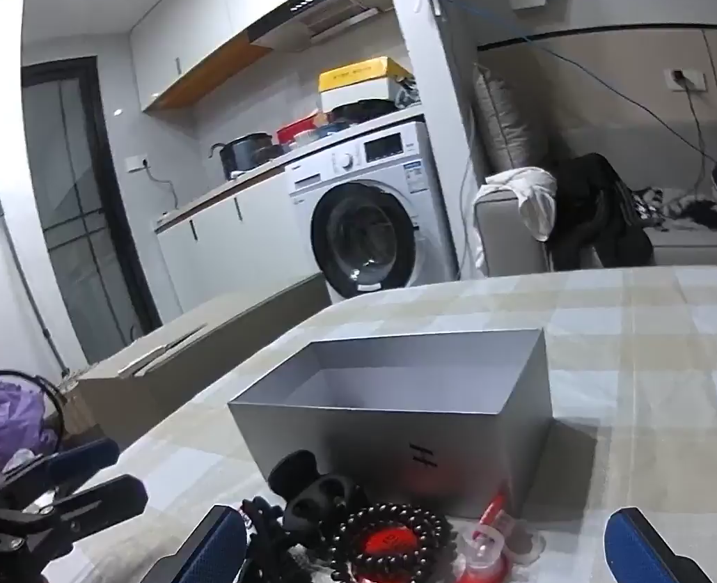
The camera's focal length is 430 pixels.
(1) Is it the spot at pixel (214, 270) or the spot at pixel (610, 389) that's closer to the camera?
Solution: spot at pixel (610, 389)
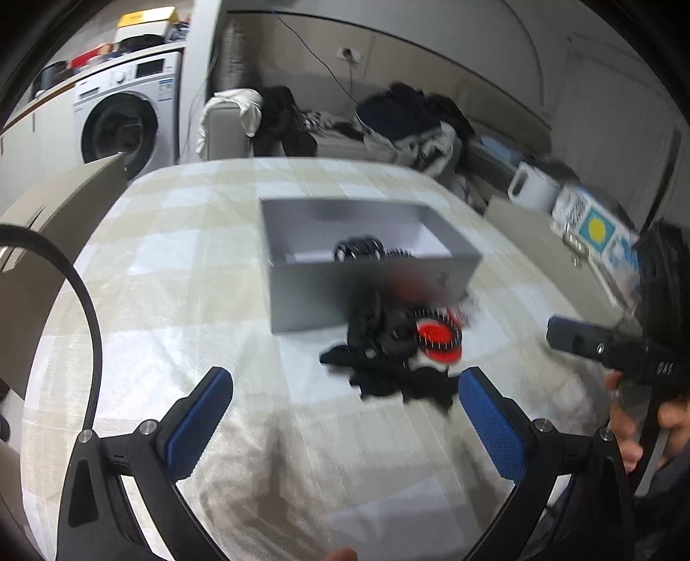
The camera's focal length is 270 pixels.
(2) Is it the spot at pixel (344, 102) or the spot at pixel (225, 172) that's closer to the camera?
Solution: spot at pixel (225, 172)
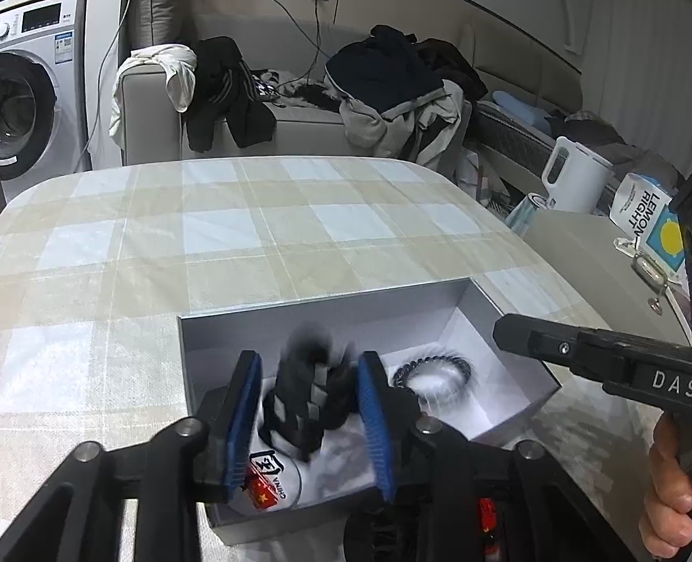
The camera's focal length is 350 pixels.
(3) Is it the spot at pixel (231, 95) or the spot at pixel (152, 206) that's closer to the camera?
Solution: spot at pixel (152, 206)
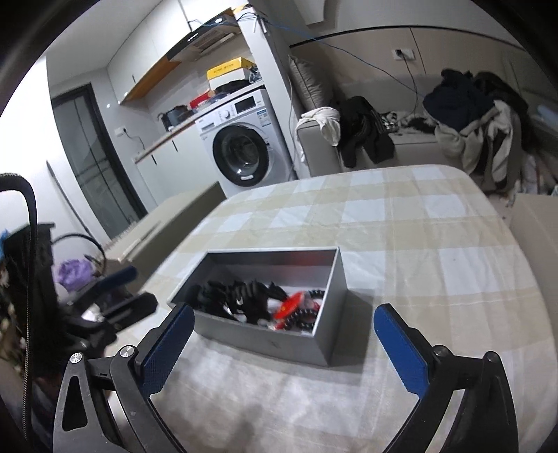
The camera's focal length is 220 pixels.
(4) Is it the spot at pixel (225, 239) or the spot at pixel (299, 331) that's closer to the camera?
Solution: spot at pixel (299, 331)
